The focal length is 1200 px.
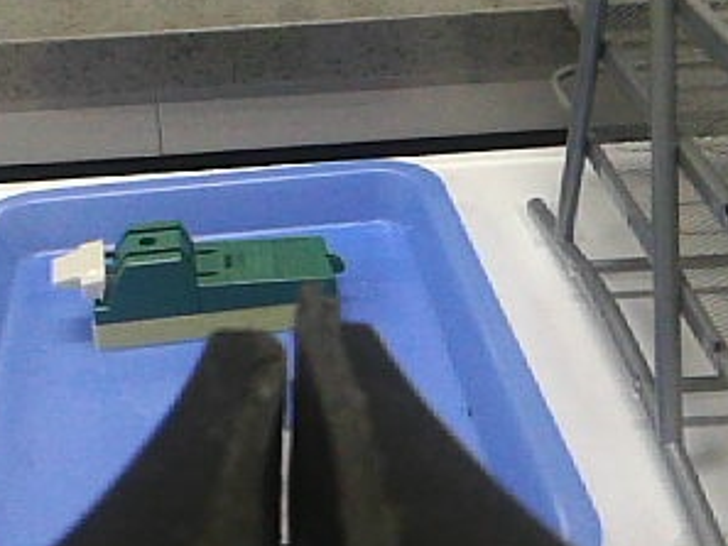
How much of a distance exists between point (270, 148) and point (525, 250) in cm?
18.8

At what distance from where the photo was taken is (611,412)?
0.546 meters

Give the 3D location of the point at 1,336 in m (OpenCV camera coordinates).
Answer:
(-0.179, 0.032, 0.593)

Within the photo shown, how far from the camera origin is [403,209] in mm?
675

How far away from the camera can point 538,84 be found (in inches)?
29.53

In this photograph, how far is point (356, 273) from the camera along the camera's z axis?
64.0 centimetres

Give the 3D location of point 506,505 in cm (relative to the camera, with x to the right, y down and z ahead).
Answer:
(1.0, 1.6, 8.5)

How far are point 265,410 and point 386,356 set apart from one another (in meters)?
0.014

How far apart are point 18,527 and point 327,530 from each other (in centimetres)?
42.2

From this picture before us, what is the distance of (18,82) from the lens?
709mm

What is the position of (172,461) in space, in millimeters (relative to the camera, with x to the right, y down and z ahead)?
(-14, 14, 92)

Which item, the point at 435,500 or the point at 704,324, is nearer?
the point at 435,500

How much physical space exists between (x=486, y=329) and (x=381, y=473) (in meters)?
0.461

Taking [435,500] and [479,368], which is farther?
[479,368]

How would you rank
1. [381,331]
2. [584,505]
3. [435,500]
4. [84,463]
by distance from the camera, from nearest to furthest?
[435,500], [584,505], [84,463], [381,331]

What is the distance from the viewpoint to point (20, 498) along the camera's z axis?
1.635 feet

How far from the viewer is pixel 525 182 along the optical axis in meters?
0.728

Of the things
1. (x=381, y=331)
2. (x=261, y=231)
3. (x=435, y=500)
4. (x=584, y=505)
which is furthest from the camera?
(x=261, y=231)

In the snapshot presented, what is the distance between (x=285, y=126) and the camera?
75.0 cm

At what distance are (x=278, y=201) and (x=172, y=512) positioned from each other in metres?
0.595

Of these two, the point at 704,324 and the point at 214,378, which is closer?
the point at 214,378

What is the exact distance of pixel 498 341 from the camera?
537 mm

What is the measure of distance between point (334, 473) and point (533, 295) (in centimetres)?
54.0
